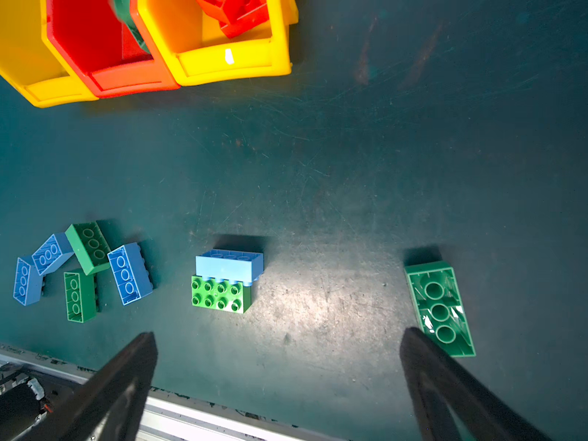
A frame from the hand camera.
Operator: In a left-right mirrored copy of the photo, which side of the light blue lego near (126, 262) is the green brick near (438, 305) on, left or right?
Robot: Left.
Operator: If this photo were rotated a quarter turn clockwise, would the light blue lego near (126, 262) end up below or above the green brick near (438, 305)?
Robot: Above.
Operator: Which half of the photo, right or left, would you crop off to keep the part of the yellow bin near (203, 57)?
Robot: Right.
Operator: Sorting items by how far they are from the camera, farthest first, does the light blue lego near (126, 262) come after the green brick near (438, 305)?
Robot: No.
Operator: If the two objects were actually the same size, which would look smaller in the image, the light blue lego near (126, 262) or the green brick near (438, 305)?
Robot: The light blue lego.
